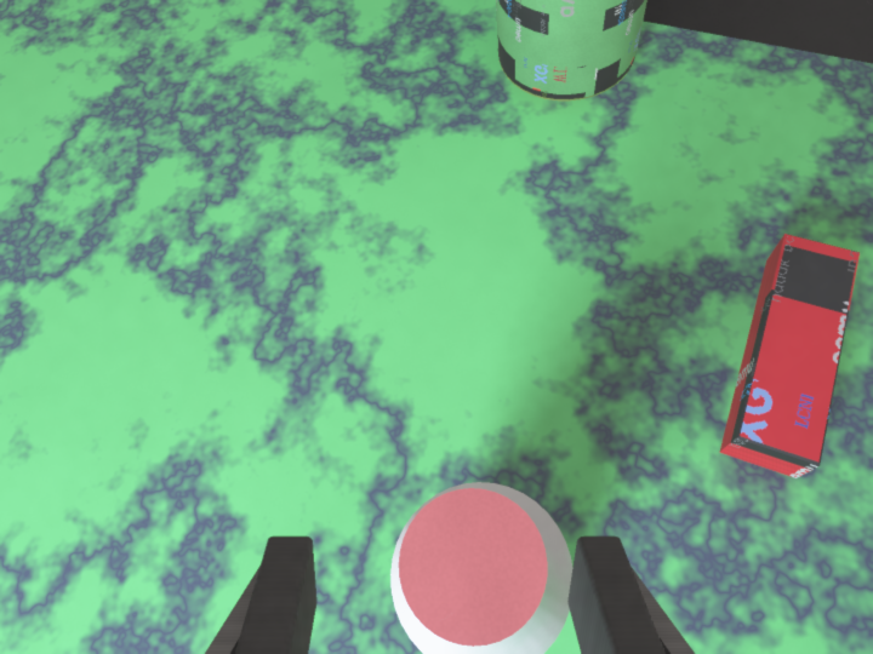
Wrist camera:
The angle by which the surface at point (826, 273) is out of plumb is 90 degrees.
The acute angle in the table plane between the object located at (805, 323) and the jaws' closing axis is 68 degrees.
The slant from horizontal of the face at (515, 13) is 90 degrees.
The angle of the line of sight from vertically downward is 25 degrees.
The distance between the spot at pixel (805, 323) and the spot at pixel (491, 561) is 6 in.
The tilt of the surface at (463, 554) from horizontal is 0 degrees.
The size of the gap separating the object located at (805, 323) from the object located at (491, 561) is 3 in.
